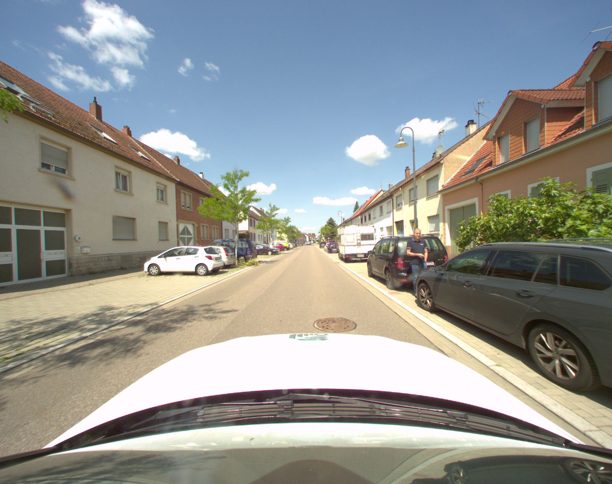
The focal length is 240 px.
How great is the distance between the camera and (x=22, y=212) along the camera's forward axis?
10184mm

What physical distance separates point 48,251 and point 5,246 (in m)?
1.55

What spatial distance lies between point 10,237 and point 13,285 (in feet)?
6.28

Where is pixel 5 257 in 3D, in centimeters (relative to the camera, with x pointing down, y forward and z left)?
(60, 954, 1196)

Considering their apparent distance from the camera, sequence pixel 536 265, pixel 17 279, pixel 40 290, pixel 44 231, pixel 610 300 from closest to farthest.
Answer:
1. pixel 610 300
2. pixel 536 265
3. pixel 40 290
4. pixel 17 279
5. pixel 44 231

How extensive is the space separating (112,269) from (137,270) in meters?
1.25

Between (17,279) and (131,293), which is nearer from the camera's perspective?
(131,293)

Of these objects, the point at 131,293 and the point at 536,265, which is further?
the point at 131,293

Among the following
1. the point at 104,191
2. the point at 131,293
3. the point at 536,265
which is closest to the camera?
the point at 536,265

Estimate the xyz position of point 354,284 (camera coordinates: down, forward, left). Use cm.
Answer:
(151, 867, -176)

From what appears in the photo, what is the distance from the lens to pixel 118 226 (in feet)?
49.8

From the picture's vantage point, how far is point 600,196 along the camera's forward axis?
7453 millimetres

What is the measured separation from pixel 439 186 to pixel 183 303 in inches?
692

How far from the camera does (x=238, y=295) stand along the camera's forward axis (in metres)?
7.29

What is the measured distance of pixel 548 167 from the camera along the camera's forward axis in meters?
9.14

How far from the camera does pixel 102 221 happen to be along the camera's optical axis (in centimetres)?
1375

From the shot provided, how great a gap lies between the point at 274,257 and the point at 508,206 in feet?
69.5

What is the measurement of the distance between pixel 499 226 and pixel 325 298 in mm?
5599

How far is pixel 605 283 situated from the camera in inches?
86.1

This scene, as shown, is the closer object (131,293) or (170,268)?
(131,293)

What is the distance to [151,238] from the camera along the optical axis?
18067 millimetres

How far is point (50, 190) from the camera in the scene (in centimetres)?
1108

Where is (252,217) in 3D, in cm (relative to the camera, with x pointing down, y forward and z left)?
(-499, 5052, 1121)
